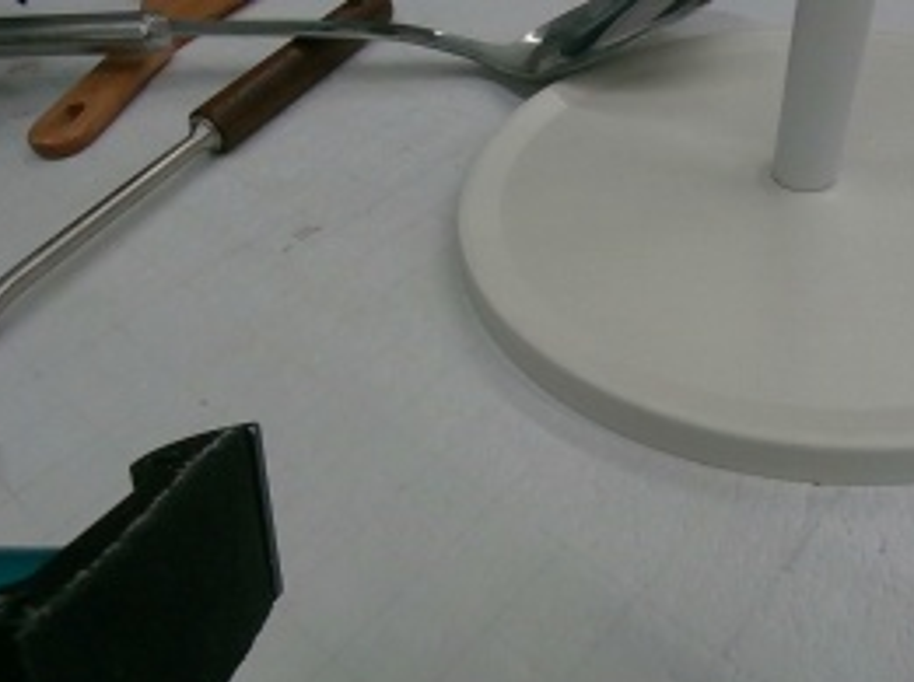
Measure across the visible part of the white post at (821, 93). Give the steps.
Actual size ≈ 1.7 cm
Endpoints: (787, 89), (853, 98)
Size in pixels = sqrt((853 - 787)^2 + (98 - 89)^2) = 67 px
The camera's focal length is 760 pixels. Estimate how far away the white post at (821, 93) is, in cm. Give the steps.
Depth = focal length * actual size / size in pixels = 760 * 1.7 / 67 = 19.3 cm
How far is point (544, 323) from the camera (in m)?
0.193
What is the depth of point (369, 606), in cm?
15.6
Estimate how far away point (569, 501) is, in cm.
16.9
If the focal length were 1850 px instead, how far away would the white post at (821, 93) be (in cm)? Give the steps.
Depth = focal length * actual size / size in pixels = 1850 * 1.7 / 67 = 46.9 cm
